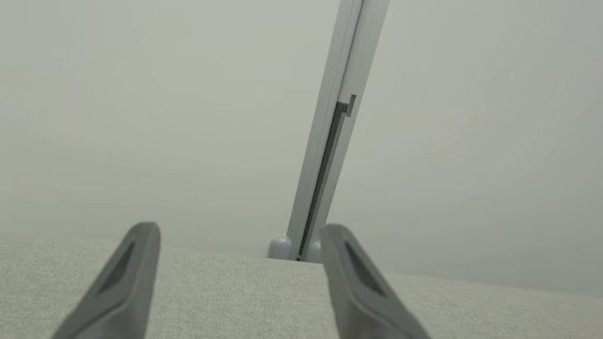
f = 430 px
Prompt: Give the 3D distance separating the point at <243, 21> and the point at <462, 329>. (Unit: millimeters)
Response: Estimated: 493 mm.

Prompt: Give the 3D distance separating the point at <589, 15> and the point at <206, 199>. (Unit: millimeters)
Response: Estimated: 656 mm.

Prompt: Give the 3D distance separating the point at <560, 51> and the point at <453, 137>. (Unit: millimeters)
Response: Estimated: 199 mm.

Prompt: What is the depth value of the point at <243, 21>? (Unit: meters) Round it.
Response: Approximately 0.64 m.

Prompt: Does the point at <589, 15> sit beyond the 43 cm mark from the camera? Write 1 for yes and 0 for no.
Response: 1

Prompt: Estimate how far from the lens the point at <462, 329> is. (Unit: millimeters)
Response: Roughly 381 mm from the viewpoint.

